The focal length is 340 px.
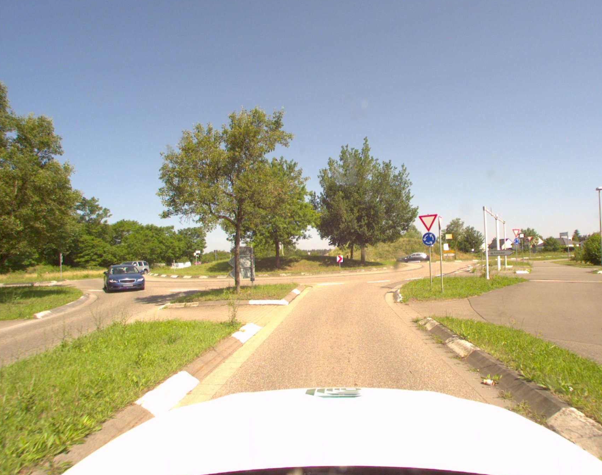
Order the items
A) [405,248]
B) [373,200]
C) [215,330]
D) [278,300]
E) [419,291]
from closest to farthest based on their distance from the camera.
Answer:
[215,330] → [278,300] → [419,291] → [373,200] → [405,248]

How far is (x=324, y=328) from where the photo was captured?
7450mm

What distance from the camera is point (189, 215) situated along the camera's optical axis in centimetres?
1226

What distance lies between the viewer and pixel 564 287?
522 inches

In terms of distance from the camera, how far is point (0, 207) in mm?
14900

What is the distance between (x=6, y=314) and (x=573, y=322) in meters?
16.6

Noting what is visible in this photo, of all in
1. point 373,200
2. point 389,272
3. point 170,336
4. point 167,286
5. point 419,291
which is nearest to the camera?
point 170,336

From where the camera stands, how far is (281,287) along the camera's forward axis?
1490 cm

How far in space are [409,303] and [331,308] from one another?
107 inches

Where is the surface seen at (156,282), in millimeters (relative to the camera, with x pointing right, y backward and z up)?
(-10036, -24827, -3171)

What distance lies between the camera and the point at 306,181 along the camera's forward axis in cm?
1291

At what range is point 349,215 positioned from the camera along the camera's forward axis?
2892cm

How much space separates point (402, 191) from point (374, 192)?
7.42 ft

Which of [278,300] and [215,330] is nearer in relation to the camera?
[215,330]

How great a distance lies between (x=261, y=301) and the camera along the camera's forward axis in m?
11.6

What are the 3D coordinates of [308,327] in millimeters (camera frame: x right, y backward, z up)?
(188, -7539, -1987)

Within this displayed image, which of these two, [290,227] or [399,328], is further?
[290,227]

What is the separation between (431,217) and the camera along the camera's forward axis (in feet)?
47.6

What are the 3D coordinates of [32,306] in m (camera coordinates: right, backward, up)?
(-9.41, -12.79, -2.46)

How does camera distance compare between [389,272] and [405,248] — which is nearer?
[389,272]

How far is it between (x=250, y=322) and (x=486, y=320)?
5.29 meters

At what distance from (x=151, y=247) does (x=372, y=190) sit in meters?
38.4

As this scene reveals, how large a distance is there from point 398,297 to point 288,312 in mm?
4270
